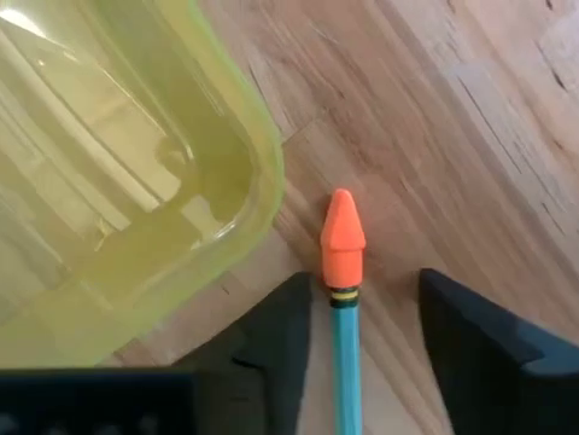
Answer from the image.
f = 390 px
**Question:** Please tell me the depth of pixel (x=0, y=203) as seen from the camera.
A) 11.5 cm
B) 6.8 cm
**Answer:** A

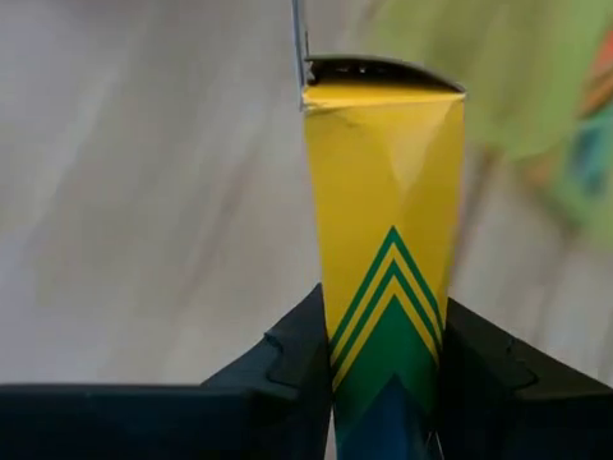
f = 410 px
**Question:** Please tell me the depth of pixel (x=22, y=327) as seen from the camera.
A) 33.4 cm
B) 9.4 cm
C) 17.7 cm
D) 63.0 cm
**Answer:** C

